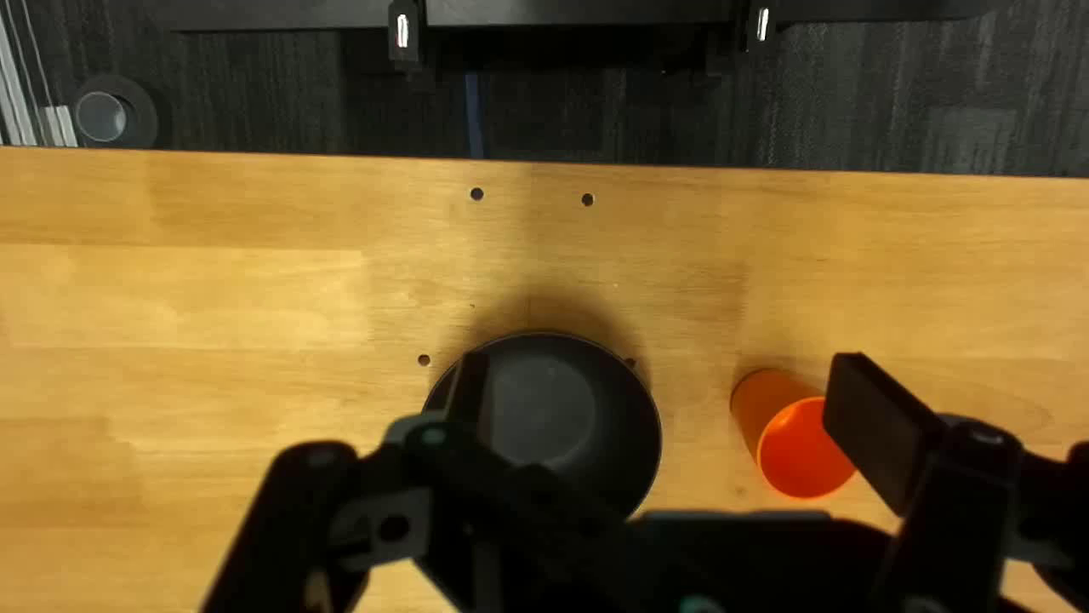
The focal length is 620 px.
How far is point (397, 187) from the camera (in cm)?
45.8
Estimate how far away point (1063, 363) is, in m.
0.509
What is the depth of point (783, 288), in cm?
48.5
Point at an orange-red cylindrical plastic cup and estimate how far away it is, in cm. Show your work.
Pixel: (777, 407)
Endpoints: (761, 370), (819, 496)
Size in the image = √((819 − 761)² + (496 − 370)²) = 139 px
Real size ≈ 10.0 cm
Depth = focal length × real size / size in the image = 620 × 10.0 / 139 = 44.6 cm
